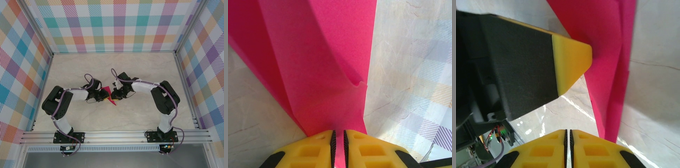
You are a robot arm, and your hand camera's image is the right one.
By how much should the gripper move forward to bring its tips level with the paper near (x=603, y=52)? about 34 mm
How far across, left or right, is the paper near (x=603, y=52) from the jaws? right 25 mm
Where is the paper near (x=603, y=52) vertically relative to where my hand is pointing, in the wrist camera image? up 49 mm
